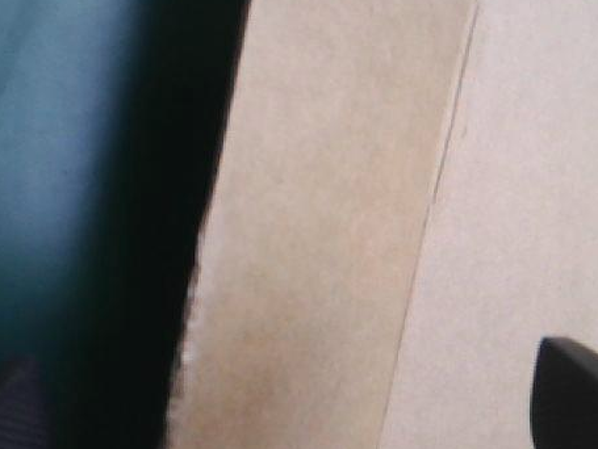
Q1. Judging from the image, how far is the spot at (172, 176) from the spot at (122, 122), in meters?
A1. around 0.017 meters

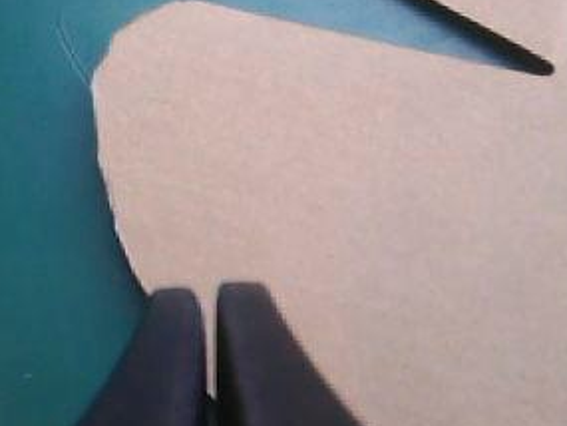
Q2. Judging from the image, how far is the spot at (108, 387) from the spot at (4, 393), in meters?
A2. around 0.114 meters

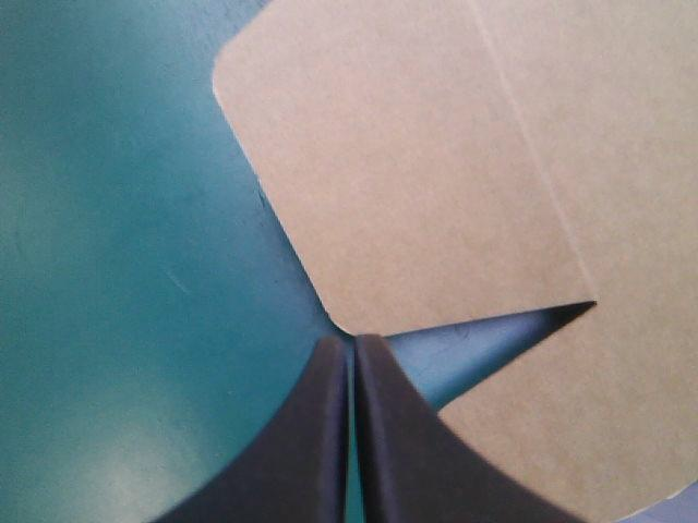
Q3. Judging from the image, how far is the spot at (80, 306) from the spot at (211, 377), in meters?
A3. around 0.067 meters

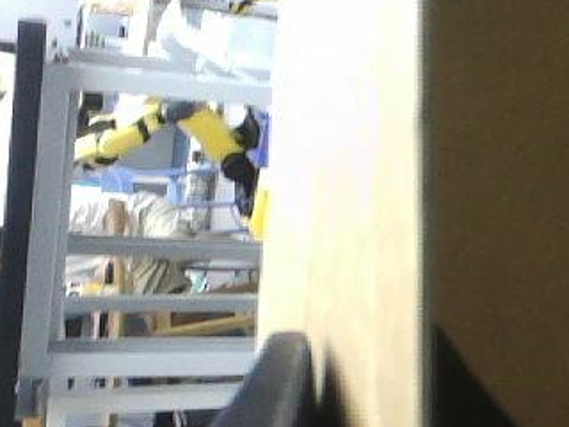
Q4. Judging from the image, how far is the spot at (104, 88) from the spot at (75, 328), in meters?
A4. around 1.486 meters

